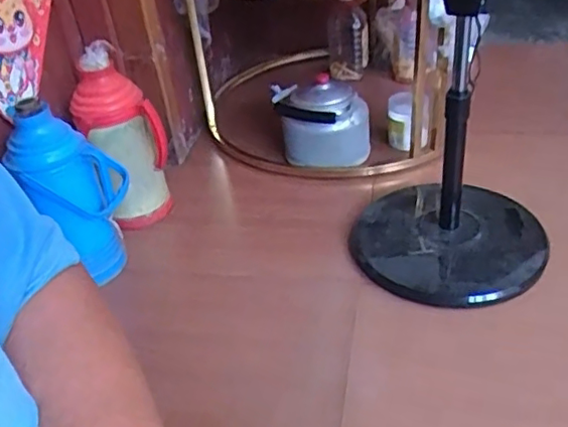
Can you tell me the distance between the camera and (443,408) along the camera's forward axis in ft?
2.899

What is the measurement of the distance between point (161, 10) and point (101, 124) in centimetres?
35.5

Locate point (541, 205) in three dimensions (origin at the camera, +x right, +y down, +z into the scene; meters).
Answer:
(0.547, -0.016, 1.286)

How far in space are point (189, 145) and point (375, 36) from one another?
0.685 metres

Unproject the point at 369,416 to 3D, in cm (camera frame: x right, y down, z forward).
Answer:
(12.7, 30.2, 90.1)

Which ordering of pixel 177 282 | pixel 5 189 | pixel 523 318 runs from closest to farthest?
pixel 5 189
pixel 523 318
pixel 177 282

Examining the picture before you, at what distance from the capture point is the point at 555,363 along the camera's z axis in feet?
3.046

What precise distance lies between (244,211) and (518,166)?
0.638 meters

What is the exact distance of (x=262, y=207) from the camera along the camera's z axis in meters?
1.368

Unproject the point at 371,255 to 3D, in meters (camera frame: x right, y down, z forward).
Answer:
(0.177, 0.085, 1.228)

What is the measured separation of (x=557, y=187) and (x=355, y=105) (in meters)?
0.482

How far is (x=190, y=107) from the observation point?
4.983 feet

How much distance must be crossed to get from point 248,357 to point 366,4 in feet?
3.585

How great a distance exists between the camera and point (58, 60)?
1.290 metres

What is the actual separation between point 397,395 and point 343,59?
1.153m

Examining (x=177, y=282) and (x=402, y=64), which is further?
(x=402, y=64)

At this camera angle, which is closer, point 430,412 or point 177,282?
point 430,412

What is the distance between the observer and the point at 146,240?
134.9 cm

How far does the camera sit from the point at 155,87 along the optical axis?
136.4cm

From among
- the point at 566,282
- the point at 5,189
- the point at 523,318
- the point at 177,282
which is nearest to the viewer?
the point at 5,189

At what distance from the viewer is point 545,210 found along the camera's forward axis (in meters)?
1.281

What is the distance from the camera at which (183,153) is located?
1.559 m
